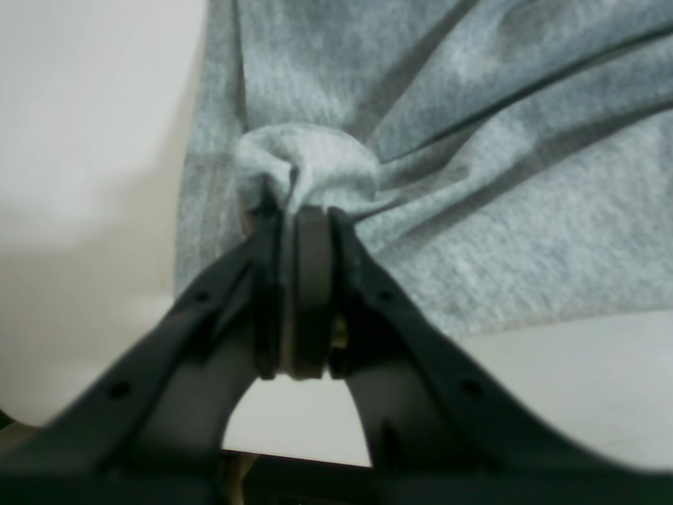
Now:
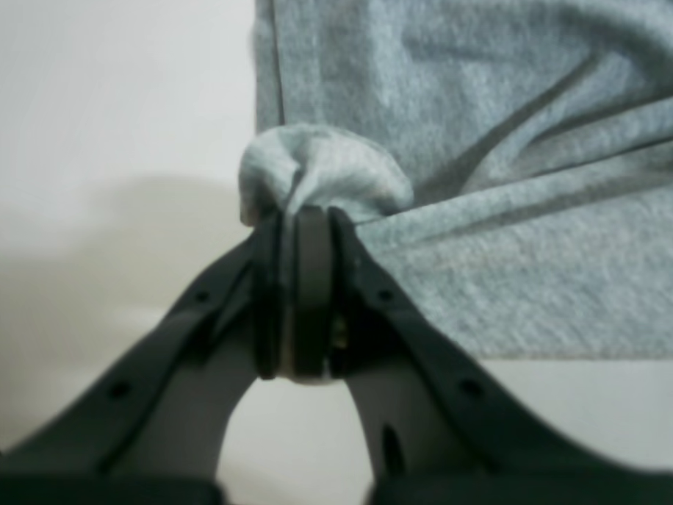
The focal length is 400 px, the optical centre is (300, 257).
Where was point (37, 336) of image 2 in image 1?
[20, 296]
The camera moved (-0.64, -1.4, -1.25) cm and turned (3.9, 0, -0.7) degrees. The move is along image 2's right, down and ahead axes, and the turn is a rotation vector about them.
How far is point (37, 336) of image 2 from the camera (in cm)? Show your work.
In image 1: (20, 296)
Lens distortion: small
With the camera's turn undone = (20, 296) rotated by (-3.9, 0, 0.7) degrees = (17, 320)
Disparity in x = 17 - 37 = -20 px
Pixels from centre = 17 - 300 = -283 px
Depth = (focal length * move right - pixels from centre * move ahead) / disparity = (400 * (-0.64) - (-283) * (-1.25)) / (-20) = (-256 - 353.75) / (-20) = -609.75 / (-20) = 30.5 cm
